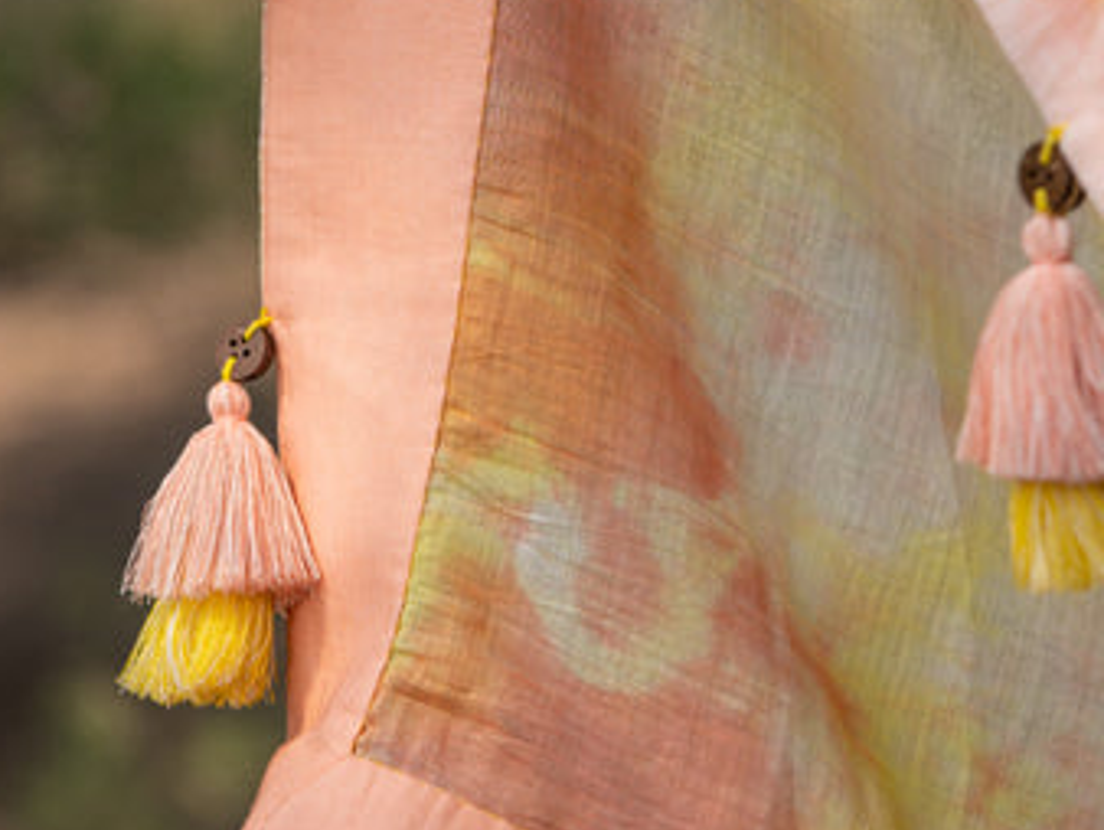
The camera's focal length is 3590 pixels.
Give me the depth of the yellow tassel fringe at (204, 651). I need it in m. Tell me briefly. Around 0.761m.
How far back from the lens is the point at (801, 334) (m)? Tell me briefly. The camera is 0.751m from the point at (801, 334).
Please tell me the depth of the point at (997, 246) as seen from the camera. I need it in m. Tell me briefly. Depth: 0.729m.
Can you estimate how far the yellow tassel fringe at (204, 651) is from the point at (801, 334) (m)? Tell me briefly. That's roughly 0.143m.
